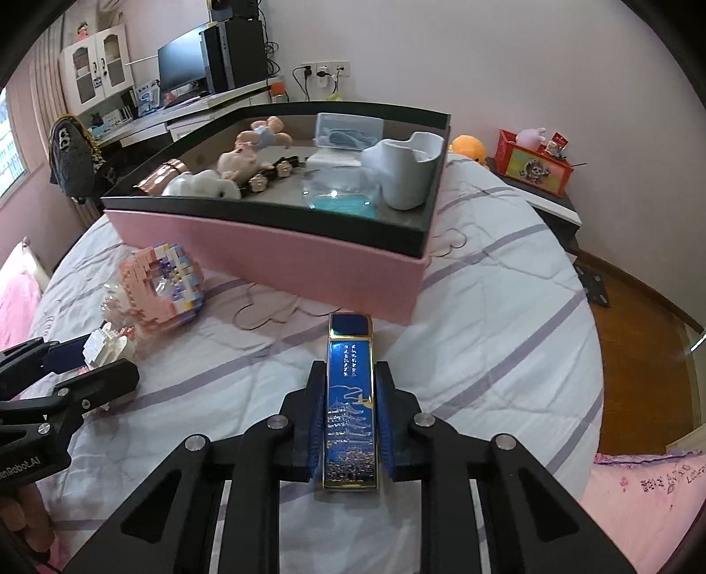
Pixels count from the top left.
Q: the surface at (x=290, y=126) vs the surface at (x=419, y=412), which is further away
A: the surface at (x=290, y=126)
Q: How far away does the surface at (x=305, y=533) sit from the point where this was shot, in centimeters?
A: 7.9 centimeters
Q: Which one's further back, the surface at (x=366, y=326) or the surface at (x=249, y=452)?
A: the surface at (x=366, y=326)
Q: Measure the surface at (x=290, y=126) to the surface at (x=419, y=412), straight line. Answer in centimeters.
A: 35.1 centimeters
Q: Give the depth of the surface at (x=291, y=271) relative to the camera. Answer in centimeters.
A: 13.8 centimeters
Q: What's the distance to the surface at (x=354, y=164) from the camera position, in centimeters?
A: 20.1 centimeters
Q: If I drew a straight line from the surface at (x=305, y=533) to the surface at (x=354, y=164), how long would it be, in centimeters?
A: 23.8 centimeters
